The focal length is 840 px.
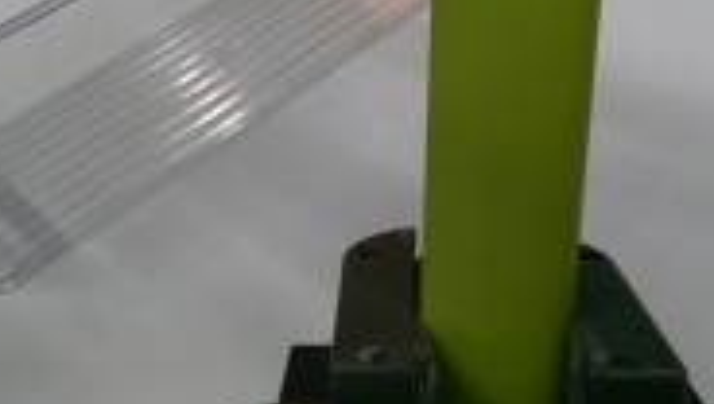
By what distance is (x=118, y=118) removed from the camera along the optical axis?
32.8 centimetres

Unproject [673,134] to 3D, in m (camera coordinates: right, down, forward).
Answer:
(0.096, -0.020, 0.252)

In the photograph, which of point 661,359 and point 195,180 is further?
point 195,180

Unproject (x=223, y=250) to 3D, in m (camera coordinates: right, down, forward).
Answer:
(-0.041, 0.015, 0.260)

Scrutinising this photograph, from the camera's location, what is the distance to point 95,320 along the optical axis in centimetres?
25.0

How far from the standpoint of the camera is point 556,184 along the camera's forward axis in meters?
0.08

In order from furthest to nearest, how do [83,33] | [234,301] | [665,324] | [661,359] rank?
[83,33], [234,301], [665,324], [661,359]

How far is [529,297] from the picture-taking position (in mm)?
78

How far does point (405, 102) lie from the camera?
0.29 m

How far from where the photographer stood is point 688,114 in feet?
0.84

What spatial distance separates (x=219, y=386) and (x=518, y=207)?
16.0 centimetres

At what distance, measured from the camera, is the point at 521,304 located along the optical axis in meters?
0.08

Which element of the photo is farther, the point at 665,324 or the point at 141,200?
the point at 141,200

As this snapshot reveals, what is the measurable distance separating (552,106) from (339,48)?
262 millimetres

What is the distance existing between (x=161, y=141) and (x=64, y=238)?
5.1 centimetres

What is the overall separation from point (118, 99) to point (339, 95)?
0.09 metres

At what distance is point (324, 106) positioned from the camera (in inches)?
11.99
